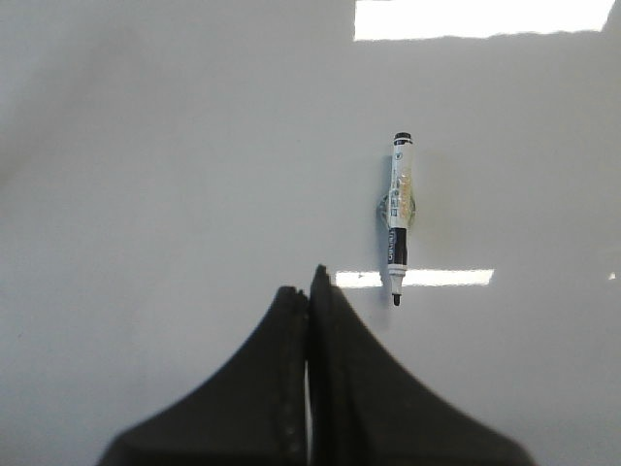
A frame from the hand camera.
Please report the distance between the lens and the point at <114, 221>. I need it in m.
0.382
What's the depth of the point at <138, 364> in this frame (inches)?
14.1
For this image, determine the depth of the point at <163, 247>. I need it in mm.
379
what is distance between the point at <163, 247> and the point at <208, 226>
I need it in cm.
3.8
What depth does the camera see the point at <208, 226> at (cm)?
38.4
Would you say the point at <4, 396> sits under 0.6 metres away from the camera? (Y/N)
Y
